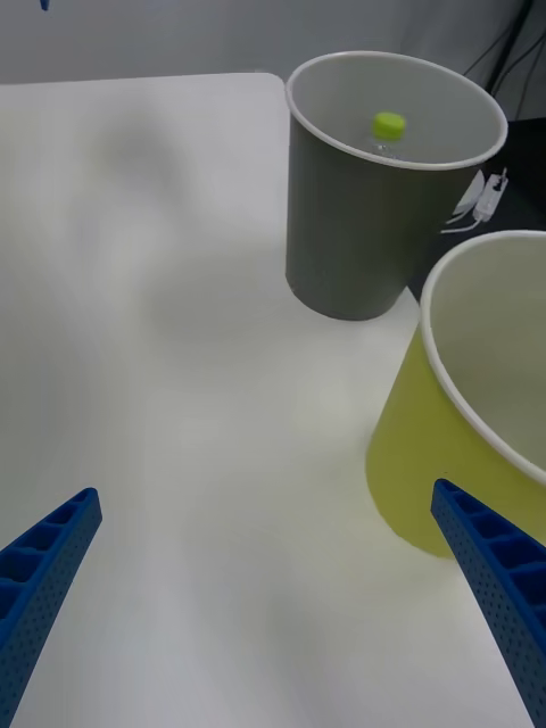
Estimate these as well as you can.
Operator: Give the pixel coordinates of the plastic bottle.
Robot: x=387, y=127
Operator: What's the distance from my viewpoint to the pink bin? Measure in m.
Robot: not in view
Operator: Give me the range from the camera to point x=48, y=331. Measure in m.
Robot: 0.516 m
